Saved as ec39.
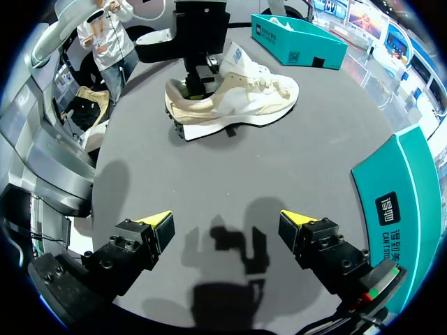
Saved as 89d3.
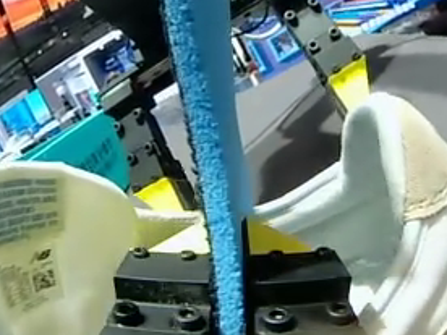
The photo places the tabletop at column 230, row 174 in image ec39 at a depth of 25.7 centimeters.
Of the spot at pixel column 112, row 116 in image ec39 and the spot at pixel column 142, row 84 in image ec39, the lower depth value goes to the spot at pixel column 112, row 116 in image ec39.
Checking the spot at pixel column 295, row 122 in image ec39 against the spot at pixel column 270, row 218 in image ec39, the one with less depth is the spot at pixel column 270, row 218 in image ec39.
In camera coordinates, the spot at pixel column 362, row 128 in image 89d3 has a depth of 11.0 centimeters.
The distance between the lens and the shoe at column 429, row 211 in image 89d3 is 8.4 centimeters.
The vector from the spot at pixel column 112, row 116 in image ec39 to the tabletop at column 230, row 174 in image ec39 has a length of 44.7 centimeters.
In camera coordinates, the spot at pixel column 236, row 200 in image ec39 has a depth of 23.6 centimeters.
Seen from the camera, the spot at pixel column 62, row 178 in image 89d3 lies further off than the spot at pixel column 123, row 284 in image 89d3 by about 3.1 centimeters.
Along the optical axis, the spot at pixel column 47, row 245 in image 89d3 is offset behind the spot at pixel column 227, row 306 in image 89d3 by 3.8 centimeters.
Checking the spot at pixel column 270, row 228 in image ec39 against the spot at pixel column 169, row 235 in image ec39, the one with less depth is the spot at pixel column 169, row 235 in image ec39.
